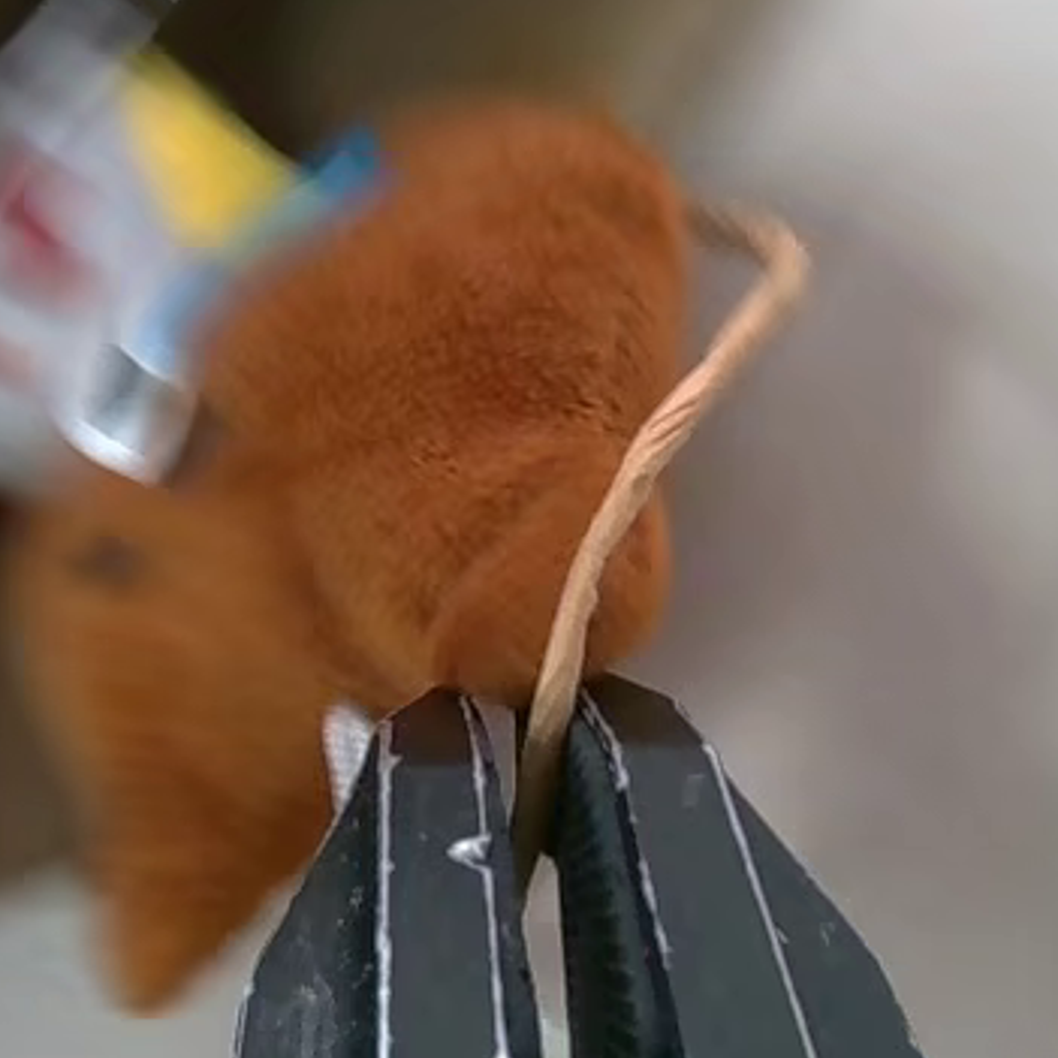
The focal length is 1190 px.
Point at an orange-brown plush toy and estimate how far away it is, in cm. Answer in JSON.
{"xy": [432, 381], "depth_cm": 10.7}
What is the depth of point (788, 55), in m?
0.158
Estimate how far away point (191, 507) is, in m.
0.123
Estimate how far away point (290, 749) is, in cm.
11.8
